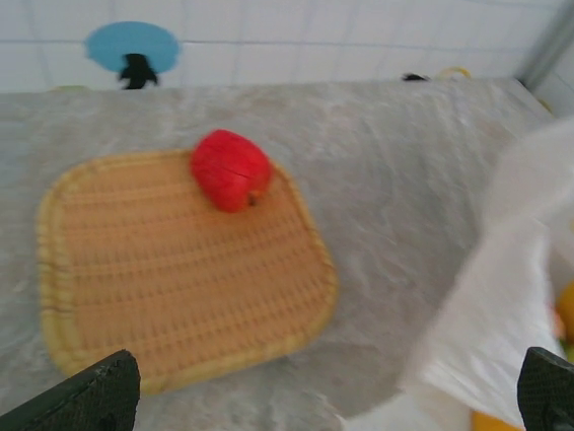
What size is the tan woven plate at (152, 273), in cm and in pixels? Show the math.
Real span: about 20.1 cm
Edge pixels: (39, 280), (330, 260)
Apparent span = sqrt((330 - 39)^2 + (280 - 260)^2) = 292 px
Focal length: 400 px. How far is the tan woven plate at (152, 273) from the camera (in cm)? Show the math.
Distance = focal length * real span / apparent span = 400 * 20.1 / 292 = 27.5 cm
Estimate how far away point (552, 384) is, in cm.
8.1
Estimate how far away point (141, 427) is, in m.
0.242
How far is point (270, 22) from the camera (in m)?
0.443
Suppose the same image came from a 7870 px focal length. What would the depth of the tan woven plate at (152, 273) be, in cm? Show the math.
Distance = focal length * real span / apparent span = 7870 * 20.1 / 292 = 541.7 cm
